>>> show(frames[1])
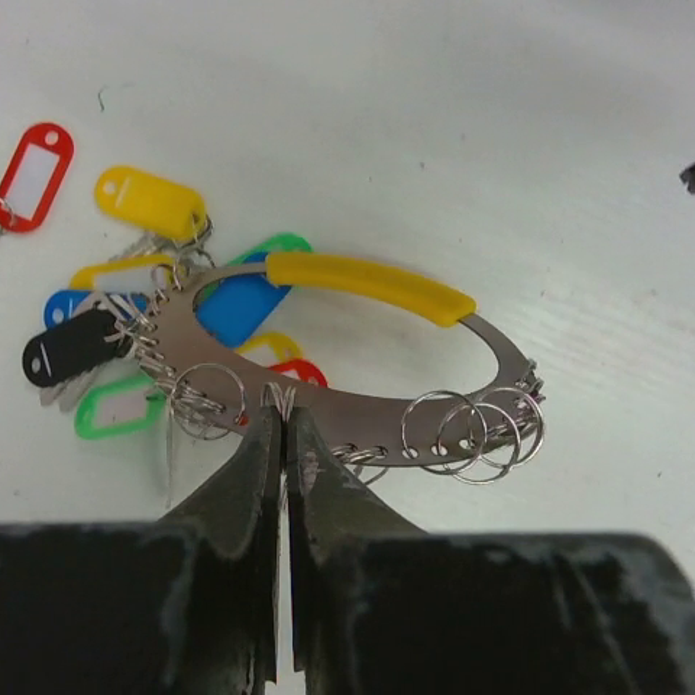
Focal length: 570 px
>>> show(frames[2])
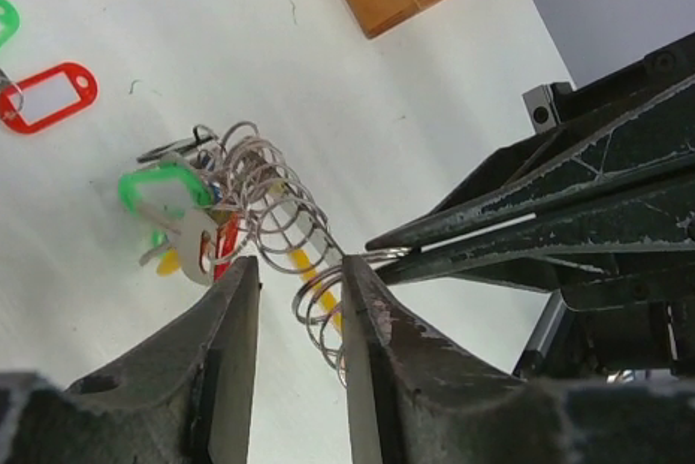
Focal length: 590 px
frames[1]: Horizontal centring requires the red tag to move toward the right.
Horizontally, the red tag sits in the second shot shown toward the left.
